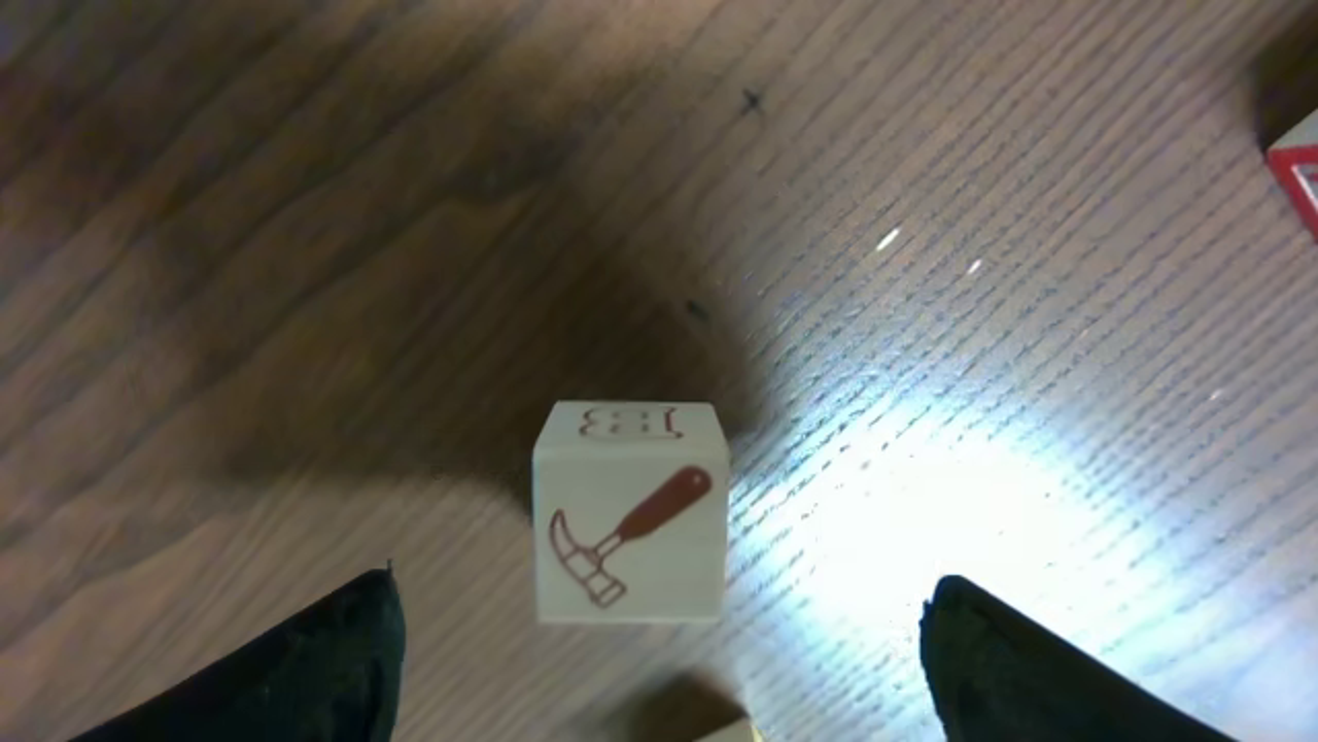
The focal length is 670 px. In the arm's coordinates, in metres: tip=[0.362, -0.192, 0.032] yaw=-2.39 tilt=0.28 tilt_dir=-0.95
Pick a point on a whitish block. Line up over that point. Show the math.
Whitish block: pixel (629, 454)
Where the gripper would land: (655, 576)
Gap right in the picture ~ -0.004 m
Gap up in the picture ~ 0.020 m
Picture right, in the arm's axes = (cos(yaw), sin(yaw)) = (cos(-2.39), sin(-2.39)) = (-0.731, -0.683)
Picture up, in the arm's axes = (-sin(yaw), cos(yaw)) = (0.683, -0.731)
Move = gap right * picture right + gap up * picture up = -0.004 * (-0.731, -0.683) + 0.020 * (0.683, -0.731) = (0.017, -0.012) m
New position = tip + move = (0.362, -0.192) + (0.017, -0.012) = (0.379, -0.204) m
Length of the move = sqrt(0.017**2 + (-0.012)**2) = 0.021 m
Lined up before the move (within 0.02 m)? 0.021 >= 0.02, so no
